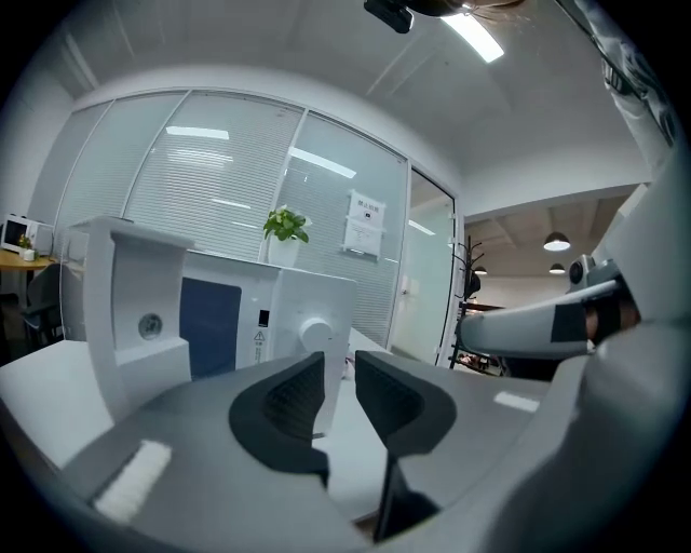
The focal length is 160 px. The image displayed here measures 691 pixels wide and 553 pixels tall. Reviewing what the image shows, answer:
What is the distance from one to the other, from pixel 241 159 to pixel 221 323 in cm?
119.5

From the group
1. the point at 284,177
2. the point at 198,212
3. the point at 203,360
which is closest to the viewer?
the point at 203,360

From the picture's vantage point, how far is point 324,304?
189 mm

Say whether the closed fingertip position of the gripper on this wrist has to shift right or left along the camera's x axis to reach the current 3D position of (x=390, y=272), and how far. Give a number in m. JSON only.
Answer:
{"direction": "right", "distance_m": 0.402}

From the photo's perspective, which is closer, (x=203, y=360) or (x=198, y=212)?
(x=203, y=360)

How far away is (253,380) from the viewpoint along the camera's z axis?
6.6 cm

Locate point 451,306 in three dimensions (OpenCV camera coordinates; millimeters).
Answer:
(1334, 395, 1737)

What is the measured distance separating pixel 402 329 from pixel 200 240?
181.3 cm

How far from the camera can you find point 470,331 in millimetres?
81

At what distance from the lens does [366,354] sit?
101 millimetres

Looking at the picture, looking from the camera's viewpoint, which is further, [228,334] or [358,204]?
[358,204]

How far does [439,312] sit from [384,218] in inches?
51.33

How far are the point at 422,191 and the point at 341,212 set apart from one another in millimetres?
1098

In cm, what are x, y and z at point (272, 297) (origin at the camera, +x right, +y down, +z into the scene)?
(-8.6, 3.0, 19.2)

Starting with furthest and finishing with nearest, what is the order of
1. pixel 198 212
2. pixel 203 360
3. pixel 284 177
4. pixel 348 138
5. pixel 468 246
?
pixel 468 246
pixel 348 138
pixel 284 177
pixel 198 212
pixel 203 360

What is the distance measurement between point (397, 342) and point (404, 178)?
1662 mm

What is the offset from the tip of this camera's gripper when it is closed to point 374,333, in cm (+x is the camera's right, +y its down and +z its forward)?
(26.1, 44.2, 118.5)

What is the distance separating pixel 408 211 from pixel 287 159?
1117 mm

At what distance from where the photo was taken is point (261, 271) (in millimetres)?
188

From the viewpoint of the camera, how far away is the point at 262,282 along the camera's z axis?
19.0 cm

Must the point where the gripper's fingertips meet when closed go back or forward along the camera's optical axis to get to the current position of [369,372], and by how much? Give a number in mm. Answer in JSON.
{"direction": "back", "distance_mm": 20}

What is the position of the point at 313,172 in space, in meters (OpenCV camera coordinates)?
(-0.204, -0.740, 1.067)

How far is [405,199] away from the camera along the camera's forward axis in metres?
1.42

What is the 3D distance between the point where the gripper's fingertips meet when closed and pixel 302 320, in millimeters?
86

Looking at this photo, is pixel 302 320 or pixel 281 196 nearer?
pixel 302 320

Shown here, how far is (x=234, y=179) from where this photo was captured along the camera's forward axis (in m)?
0.85

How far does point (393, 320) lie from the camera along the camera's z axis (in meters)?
1.34
